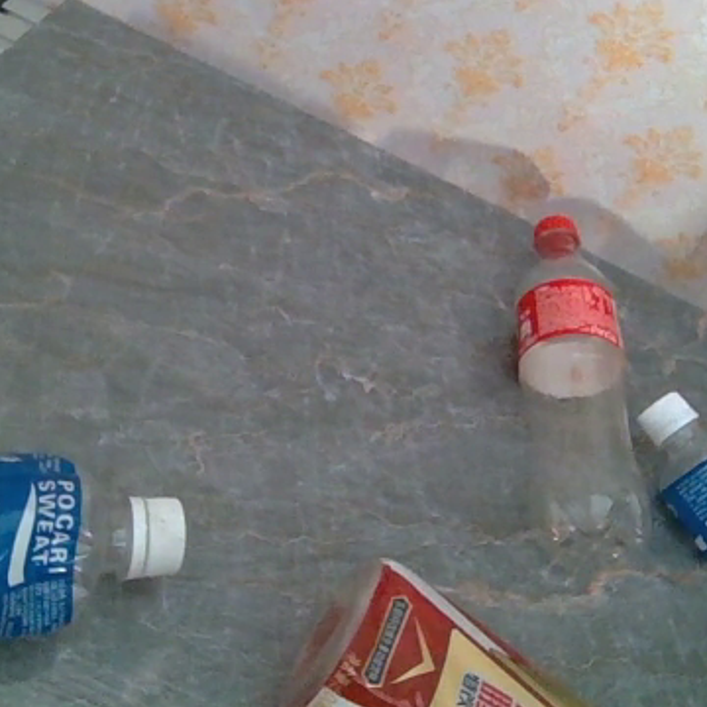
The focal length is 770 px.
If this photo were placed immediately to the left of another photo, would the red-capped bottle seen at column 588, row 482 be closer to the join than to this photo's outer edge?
Yes
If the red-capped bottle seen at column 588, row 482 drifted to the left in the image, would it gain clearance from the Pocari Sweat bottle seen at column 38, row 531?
No
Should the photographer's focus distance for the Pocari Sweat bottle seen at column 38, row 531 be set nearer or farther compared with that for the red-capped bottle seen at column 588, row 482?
Nearer
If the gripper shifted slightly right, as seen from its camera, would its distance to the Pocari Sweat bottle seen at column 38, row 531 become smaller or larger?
Larger
